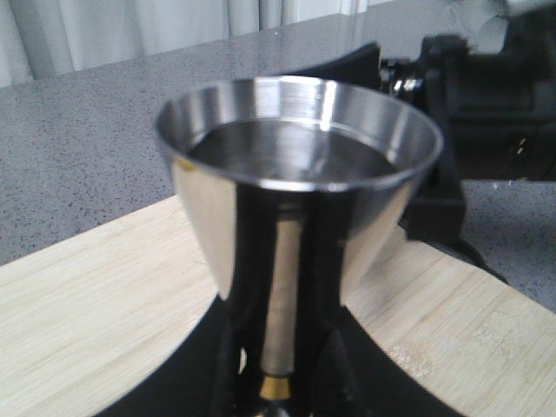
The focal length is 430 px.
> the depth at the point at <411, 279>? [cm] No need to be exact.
25 centimeters
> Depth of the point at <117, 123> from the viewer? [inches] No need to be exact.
17 inches
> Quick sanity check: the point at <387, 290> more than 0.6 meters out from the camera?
nope
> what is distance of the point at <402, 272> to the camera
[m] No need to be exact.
0.26 meters
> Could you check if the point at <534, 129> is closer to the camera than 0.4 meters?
yep
